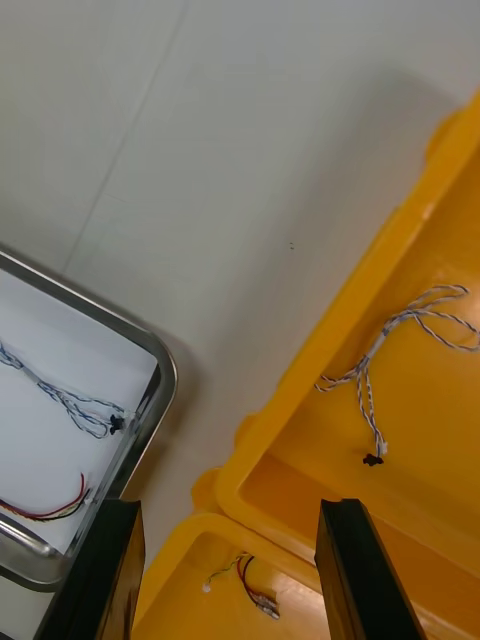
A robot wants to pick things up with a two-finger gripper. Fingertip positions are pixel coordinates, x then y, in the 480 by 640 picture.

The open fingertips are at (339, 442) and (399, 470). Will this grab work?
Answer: Yes

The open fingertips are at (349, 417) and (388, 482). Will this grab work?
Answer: Yes

